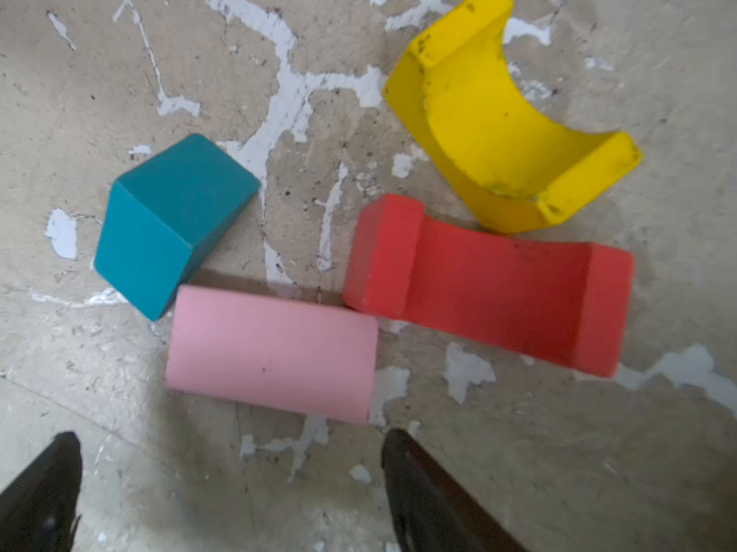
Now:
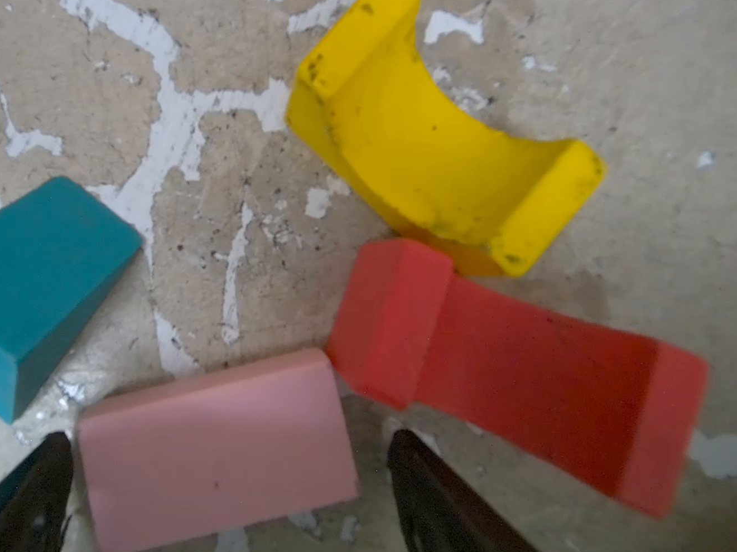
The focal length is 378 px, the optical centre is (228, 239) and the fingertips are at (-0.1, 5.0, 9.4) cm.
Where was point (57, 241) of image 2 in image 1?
[203, 175]
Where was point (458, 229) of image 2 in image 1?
[513, 188]
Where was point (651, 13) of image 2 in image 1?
[703, 26]
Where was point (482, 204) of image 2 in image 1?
[534, 172]
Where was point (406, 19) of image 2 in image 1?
[500, 18]
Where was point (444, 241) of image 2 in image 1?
[499, 197]
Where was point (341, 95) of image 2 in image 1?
[438, 69]
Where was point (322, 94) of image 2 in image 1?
[425, 64]
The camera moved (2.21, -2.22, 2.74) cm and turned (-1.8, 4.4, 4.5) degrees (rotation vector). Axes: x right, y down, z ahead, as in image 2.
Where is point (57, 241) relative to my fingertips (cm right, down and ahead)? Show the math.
Match in image 1: (203, 175)
Lens distortion: small
Corrected for the turn = (203, 175) rotated by (1.8, -4.4, -4.5) degrees = (168, 165)
Disparity in x = 168 - 57 = 111 px
Pixels from centre = 168 - 228 = -60 px
Depth = (focal length · move right - pixels from centre · move ahead) / disparity = (378 · 2.21 - (-60) · 2.74) / 111 = (835.38 - (-164.4)) / 111 = 999.78 / 111 = 9.0 cm
Right of the camera = (x - centre x) · depth / focal length = (57 - 228) · 9.0 / 378 = -4.1 cm
Down from the camera = (y - centre y) · depth / focal length = (241 - 239) · 9.0 / 378 = 0.0 cm
From the fingertips = (right, down, depth) - fingertips = (-4.1, 0.0, 9.0) - (-0.1, 5.0, 9.4) = (-4.0, -5.0, -0.4) cm
Between the fingers? no
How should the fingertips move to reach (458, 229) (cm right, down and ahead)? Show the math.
Match in image 1: (513, 188)
Lens distortion: small
Corrected for the turn = (513, 188) rotated by (1.8, -4.4, -4.5) degrees = (466, 159)
Disparity in y = 159 - 229 = -70 px
Pixels from centre = 159 - 239 = -80 px
Depth = (focal length · move down - pixels from centre · move ahead) / disparity = (378 · (-2.22) - (-80) · 2.74) / (-70) = (-839.16 - (-219.2)) / (-70) = -619.96 / (-70) = 8.9 cm
Right of the camera = (x - centre x) · depth / focal length = (458 - 228) · 8.9 / 378 = 5.4 cm
Down from the camera = (y - centre y) · depth / focal length = (229 - 239) · 8.9 / 378 = -0.2 cm
From the fingertips = (right, down, depth) - fingertips = (5.4, -0.2, 8.9) - (-0.1, 5.0, 9.4) = (5.5, -5.2, -0.5) cm
Between the fingers? no
